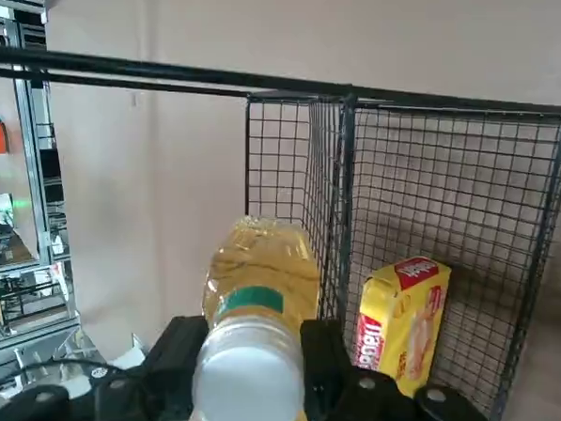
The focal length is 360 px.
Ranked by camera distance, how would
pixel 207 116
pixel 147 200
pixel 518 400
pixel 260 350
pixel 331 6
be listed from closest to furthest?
1. pixel 260 350
2. pixel 518 400
3. pixel 331 6
4. pixel 207 116
5. pixel 147 200

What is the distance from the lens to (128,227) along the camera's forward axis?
926 mm

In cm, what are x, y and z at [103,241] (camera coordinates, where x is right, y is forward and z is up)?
(-53.2, 108.8, -9.5)

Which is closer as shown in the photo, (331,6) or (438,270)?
(438,270)

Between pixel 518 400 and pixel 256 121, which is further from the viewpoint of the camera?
pixel 256 121

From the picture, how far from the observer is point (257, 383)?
0.107 meters

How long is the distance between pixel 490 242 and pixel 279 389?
28.1cm

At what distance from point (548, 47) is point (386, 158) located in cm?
15.5

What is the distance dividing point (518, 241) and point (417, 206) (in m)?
0.092

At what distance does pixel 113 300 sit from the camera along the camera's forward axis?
43.43 inches

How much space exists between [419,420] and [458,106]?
13.4cm

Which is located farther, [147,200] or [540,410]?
[147,200]

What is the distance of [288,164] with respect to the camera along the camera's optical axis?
1.578 feet

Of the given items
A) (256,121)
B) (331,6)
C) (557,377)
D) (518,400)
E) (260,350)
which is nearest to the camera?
(260,350)

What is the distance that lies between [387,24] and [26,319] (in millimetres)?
4841

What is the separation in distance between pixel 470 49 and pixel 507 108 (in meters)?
0.155

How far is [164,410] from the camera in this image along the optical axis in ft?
0.353

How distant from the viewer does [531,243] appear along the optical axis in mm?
296

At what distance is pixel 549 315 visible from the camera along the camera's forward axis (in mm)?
294

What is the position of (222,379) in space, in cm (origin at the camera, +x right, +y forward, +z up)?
(-1.7, 10.7, -5.0)

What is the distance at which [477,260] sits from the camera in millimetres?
327

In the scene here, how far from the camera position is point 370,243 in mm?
407

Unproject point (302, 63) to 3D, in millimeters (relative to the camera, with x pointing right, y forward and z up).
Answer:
(26, 441, 177)
